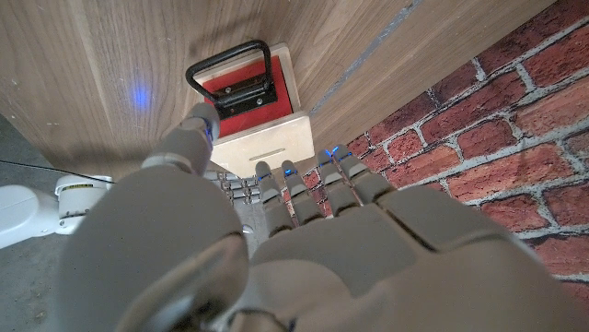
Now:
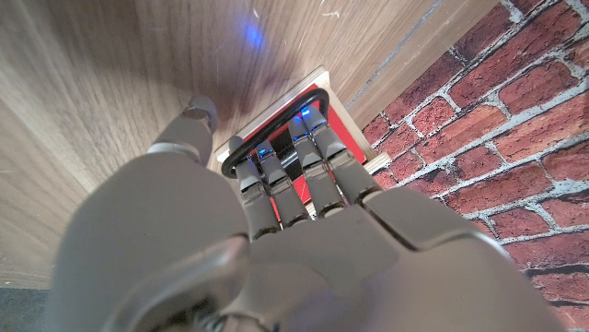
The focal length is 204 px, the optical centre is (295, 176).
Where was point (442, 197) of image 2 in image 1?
hidden
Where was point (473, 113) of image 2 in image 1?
[436, 151]
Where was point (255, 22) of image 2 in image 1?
out of view
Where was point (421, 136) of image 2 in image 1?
[392, 161]
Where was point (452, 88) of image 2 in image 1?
[424, 125]
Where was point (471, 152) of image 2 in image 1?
[428, 186]
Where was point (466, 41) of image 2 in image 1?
[441, 87]
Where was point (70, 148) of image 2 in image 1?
[80, 9]
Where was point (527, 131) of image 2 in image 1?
[473, 176]
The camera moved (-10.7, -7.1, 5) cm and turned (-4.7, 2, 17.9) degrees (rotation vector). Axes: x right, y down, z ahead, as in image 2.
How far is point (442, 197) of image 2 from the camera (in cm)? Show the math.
Same point in image 1: hidden, so can't triangulate
Estimated depth ≈ 57.0 cm
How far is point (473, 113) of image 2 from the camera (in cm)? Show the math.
Same point in image 1: (436, 151)
Lens distortion: small
With the camera's turn undone = (436, 151) rotated by (4.7, -2, -17.9) degrees = (412, 94)
Disparity in x = 412 − 473 = -61 px
Pixels from centre = 412 − 295 = 117 px
Depth = (focal length × move right − pixels from centre × move ahead) / disparity = (204 × (-10.7) − 117 × 5) / (-61) = (-2182.8 − 585) / (-61) = -2767.8 / (-61) = 45.4 cm
